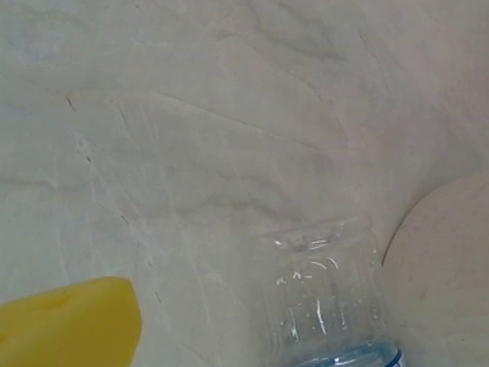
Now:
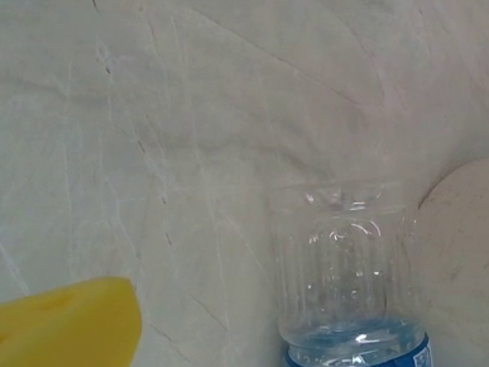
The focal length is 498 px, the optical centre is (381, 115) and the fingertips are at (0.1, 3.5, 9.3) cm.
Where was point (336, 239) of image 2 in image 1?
[299, 277]
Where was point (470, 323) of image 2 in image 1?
[437, 336]
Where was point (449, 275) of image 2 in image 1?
[419, 295]
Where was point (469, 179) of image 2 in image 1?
[434, 203]
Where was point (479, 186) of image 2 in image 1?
[441, 209]
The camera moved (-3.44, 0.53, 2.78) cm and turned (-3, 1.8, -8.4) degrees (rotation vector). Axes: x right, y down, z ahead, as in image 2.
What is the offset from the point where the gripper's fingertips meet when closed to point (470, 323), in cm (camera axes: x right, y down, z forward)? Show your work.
In image 1: (437, 336)
Lens distortion: small
With the camera's turn undone = (437, 336) rotated by (3, -1.8, 8.4) degrees = (390, 310)
Shift in x = 390 - 470 = -80 px
Pixels from centre = 390 - 381 = 9 px
Depth = (focal length * move right - pixels from centre * move ahead) / shift = (498 * (-3.44) - 9 * 2.78) / (-80) = (-1713.12 - 25.02) / (-80) = -1738.14 / (-80) = 21.7 cm
Right of the camera = (x - centre x) * depth / focal length = (470 - 381) * 21.7 / 498 = 3.9 cm
Down from the camera = (y - centre y) * depth / focal length = (323 - 115) * 21.7 / 498 = 9.1 cm
Offset = (right, down, depth) - fingertips = (3.9, 9.1, 21.7) - (0.1, 3.5, 9.3) = (3.8, 5.6, 12.4) cm
Between the fingers? no
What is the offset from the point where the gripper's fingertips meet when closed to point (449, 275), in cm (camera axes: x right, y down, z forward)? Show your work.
In image 1: (419, 295)
Lens distortion: small
With the camera's turn undone = (419, 295) rotated by (3, -1.8, 8.4) degrees = (379, 268)
Shift in x = 379 - 449 = -70 px
Pixels from centre = 379 - 381 = -2 px
Depth = (focal length * move right - pixels from centre * move ahead) / shift = (498 * (-3.44) - (-2) * 2.78) / (-70) = (-1713.12 - (-5.56)) / (-70) = -1707.56 / (-70) = 24.4 cm
Right of the camera = (x - centre x) * depth / focal length = (449 - 381) * 24.4 / 498 = 3.3 cm
Down from the camera = (y - centre y) * depth / focal length = (275 - 115) * 24.4 / 498 = 7.8 cm
Offset = (right, down, depth) - fingertips = (3.3, 7.8, 24.4) - (0.1, 3.5, 9.3) = (3.2, 4.3, 15.1) cm
Between the fingers? no
